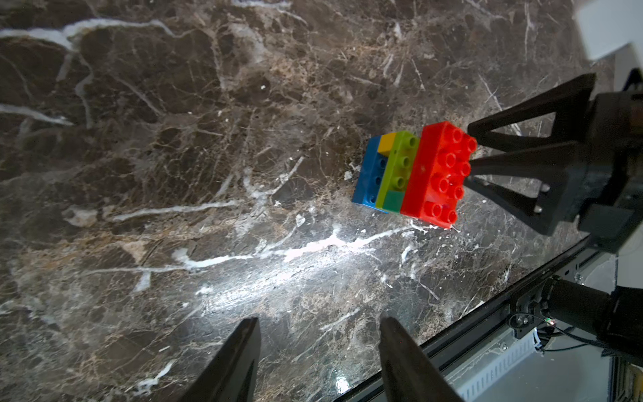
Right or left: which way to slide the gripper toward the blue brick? right
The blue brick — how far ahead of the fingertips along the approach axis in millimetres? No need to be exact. 139 mm
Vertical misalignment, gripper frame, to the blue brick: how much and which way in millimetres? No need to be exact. 21 mm up
